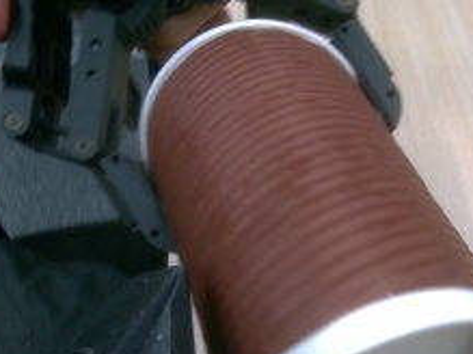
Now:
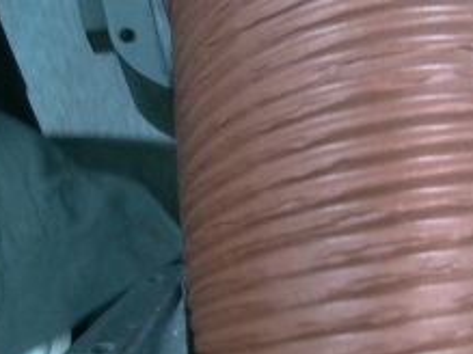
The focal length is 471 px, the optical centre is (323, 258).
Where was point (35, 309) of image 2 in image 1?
out of view
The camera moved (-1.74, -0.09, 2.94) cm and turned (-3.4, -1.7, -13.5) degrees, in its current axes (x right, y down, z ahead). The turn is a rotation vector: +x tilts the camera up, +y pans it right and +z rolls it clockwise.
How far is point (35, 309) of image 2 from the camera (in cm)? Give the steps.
Match in image 1: out of view, so can't triangulate
Depth ≈ 27.9 cm
